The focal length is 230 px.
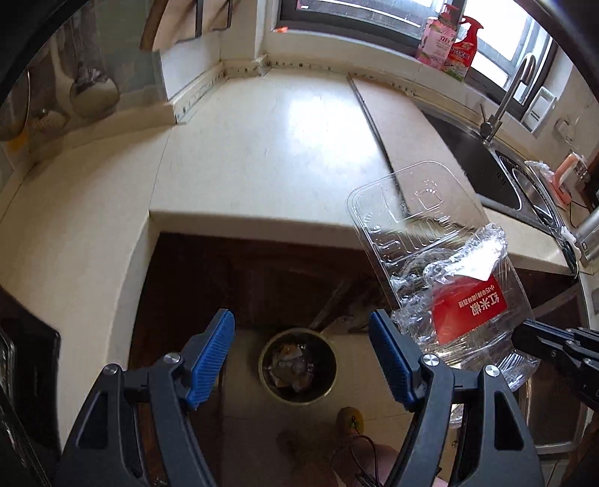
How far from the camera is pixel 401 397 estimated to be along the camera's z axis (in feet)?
0.218

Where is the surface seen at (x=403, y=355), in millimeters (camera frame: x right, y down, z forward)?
(41, 40, 77)

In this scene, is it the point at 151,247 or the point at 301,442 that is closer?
the point at 151,247

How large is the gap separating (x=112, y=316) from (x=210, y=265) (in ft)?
0.620

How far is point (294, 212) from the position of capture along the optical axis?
0.229 metres

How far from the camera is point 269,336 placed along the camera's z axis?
0.859 metres

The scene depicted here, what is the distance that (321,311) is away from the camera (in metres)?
0.516

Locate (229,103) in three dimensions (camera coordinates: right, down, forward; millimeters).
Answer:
(-124, -270, 342)

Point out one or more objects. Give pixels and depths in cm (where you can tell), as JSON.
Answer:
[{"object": "clear plastic tray", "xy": [423, 229]}, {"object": "red label", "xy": [470, 312], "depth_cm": 11.4}, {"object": "round bin", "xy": [298, 367], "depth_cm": 77.6}, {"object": "tabletop", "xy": [262, 157], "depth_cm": 26.8}, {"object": "sink", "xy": [483, 164], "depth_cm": 50.7}]

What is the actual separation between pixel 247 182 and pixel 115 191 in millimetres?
182

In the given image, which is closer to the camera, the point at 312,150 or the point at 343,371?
the point at 312,150

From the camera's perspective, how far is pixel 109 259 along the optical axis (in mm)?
182

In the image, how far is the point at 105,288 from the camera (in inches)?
6.58

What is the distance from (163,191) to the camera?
0.228 metres

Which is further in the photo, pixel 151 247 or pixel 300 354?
pixel 300 354

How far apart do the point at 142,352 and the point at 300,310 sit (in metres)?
0.370

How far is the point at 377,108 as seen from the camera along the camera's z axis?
14.78 inches

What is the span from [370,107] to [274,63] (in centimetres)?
33.4
